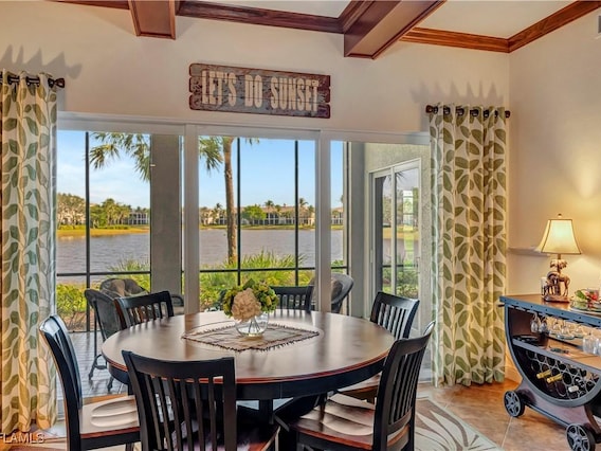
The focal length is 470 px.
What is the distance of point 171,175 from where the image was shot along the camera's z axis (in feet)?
12.0

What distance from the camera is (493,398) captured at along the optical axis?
12.1ft

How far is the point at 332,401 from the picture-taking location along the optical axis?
7.65 ft

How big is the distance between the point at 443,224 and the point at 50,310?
3073 mm

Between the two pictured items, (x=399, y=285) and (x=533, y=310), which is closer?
(x=533, y=310)

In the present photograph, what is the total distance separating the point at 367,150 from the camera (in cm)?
400

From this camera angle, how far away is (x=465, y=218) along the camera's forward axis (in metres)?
3.95

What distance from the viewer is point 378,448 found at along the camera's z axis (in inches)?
75.3

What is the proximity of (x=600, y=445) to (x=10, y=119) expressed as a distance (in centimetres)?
434

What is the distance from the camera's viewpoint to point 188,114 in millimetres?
3573

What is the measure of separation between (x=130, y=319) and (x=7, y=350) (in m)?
1.02

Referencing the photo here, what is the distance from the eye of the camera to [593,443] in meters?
2.69

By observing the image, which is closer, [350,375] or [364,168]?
[350,375]

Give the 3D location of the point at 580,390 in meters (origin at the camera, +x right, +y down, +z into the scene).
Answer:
(1.79, 1.05, 2.96)

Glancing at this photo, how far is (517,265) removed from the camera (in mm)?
4075

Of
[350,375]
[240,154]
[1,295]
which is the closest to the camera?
[350,375]

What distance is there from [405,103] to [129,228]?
8.10 feet

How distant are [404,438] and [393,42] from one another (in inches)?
108

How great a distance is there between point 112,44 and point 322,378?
113 inches

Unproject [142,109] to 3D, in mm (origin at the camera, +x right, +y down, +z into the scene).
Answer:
(-1165, -854, 3488)

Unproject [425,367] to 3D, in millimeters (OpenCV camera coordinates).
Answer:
(1117, 1266, 4158)

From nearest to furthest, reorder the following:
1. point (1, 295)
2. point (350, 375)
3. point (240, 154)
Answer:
point (350, 375) → point (1, 295) → point (240, 154)
